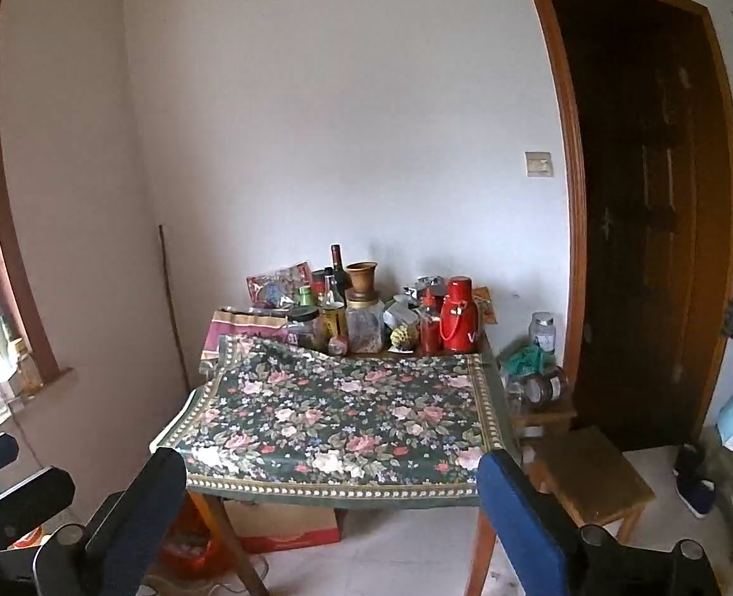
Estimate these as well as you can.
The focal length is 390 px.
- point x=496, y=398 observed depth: 0.760 m
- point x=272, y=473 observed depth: 0.655 m
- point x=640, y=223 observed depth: 1.624 m
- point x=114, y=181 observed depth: 1.123 m
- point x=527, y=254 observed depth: 1.208 m
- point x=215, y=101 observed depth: 1.176 m
